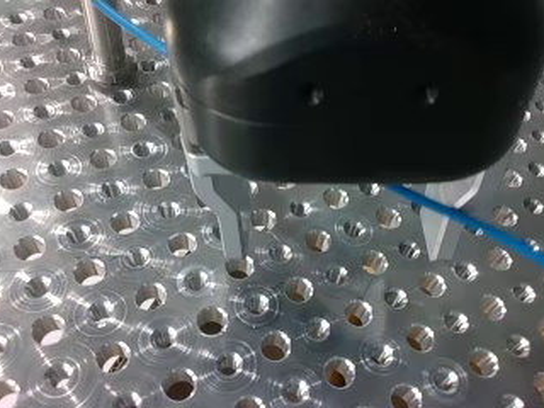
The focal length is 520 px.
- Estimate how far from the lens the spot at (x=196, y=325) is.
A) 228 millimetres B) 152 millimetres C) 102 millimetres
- B
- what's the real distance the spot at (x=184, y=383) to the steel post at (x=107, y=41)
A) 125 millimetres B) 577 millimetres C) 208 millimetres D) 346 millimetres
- A
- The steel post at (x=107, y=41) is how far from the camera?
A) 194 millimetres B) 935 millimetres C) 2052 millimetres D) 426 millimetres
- A
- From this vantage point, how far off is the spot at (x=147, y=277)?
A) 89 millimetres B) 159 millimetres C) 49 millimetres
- B
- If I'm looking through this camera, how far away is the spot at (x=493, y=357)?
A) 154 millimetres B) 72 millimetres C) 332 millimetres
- A
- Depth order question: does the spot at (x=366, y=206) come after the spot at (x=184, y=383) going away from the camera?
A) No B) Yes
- B
